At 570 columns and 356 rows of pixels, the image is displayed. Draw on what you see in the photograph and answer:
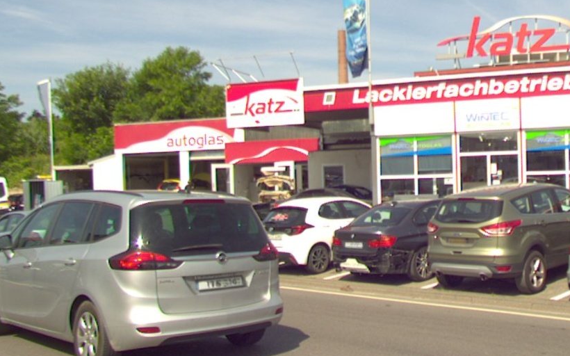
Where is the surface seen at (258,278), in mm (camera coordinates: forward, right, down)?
(5479, -188, 760)

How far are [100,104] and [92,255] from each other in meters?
47.4

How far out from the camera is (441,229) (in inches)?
430

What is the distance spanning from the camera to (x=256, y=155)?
3373cm

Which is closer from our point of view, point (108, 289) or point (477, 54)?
point (108, 289)

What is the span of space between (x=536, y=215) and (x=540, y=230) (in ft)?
1.12

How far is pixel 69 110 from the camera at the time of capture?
2063 inches

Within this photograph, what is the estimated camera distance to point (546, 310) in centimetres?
900

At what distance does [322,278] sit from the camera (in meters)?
5.93

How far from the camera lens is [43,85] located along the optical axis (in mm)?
42595

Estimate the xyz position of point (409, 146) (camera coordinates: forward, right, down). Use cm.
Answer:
(2222, 409, -100)

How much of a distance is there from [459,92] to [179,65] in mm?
31987

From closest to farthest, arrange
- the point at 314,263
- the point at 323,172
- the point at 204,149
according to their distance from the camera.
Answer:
the point at 314,263, the point at 323,172, the point at 204,149

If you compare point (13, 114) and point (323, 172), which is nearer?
point (323, 172)

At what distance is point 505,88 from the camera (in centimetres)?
2062

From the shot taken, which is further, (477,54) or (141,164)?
(141,164)

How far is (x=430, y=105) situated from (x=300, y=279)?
55.4 feet

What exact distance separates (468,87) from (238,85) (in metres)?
8.21

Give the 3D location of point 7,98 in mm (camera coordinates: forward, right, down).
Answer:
(58932, -21535, -6107)

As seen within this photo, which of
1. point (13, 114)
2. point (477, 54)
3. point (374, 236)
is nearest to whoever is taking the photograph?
point (374, 236)

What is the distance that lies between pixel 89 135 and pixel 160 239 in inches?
2033

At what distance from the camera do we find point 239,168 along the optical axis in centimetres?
3513

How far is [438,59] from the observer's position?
2755 centimetres
